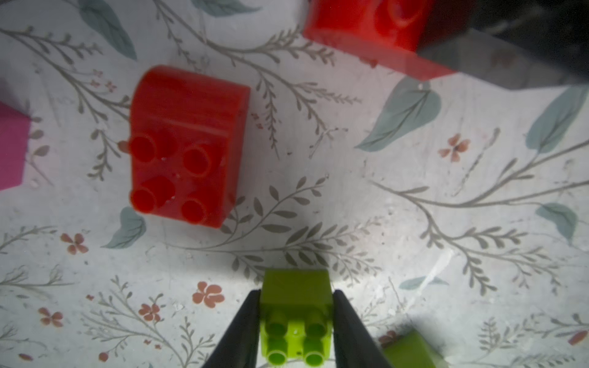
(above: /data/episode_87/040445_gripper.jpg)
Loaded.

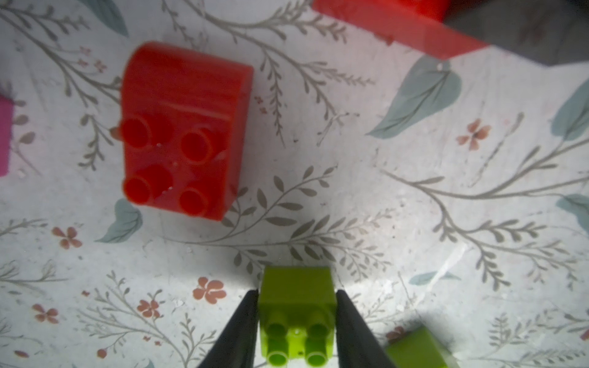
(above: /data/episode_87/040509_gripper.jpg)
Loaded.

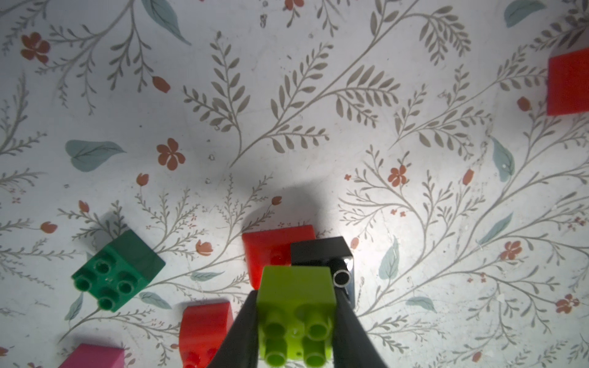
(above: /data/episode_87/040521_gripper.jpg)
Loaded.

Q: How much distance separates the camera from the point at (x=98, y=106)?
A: 11.5 cm
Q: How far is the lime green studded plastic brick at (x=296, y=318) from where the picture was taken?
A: 8.1 cm
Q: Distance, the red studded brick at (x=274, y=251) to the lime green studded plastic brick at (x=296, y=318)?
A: 5.1 cm
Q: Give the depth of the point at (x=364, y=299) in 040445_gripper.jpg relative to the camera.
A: 10.6 cm
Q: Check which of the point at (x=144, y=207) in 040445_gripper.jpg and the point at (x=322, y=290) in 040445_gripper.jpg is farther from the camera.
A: The point at (x=322, y=290) in 040445_gripper.jpg
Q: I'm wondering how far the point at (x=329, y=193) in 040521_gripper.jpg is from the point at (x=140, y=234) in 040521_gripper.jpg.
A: 12.6 cm
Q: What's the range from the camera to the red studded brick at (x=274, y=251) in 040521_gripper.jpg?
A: 13.0 cm
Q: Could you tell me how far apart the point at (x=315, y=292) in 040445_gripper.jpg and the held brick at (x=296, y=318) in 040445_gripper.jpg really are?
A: 1.2 cm
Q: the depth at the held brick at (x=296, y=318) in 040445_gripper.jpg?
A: 8.4 cm
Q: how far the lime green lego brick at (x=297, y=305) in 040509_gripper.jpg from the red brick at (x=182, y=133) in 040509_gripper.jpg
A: 7.1 cm
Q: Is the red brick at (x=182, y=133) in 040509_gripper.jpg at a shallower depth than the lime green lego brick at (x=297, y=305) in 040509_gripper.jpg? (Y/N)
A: Y
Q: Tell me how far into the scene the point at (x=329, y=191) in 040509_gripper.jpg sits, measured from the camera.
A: 8.5 cm
